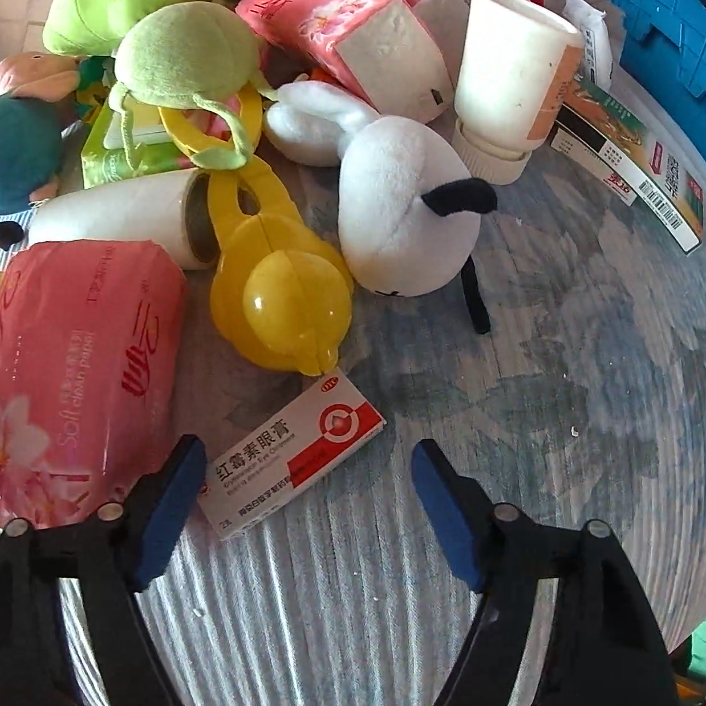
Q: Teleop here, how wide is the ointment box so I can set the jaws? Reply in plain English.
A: Something like 2.7 centimetres.
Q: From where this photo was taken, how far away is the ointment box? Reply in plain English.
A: The camera is 11.5 centimetres from the ointment box.
